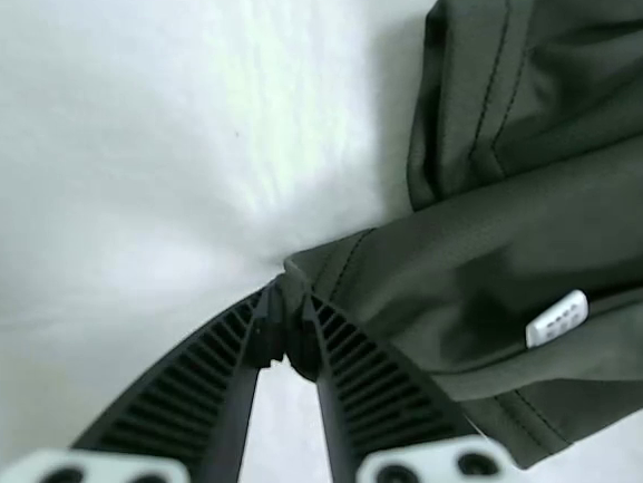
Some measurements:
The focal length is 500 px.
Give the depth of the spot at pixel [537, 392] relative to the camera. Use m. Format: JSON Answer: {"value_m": 0.163}
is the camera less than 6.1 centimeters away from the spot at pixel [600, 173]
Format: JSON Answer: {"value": false}
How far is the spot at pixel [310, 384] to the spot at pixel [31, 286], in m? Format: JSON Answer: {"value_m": 0.096}
